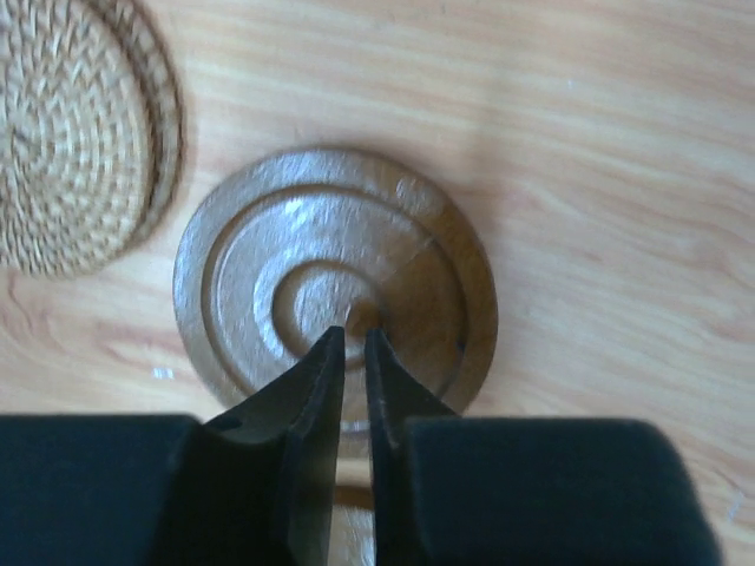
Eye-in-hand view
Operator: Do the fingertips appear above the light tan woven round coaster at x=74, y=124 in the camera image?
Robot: no
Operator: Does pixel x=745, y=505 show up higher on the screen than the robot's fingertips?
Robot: no
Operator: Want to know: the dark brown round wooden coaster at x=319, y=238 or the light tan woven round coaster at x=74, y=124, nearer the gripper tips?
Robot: the dark brown round wooden coaster
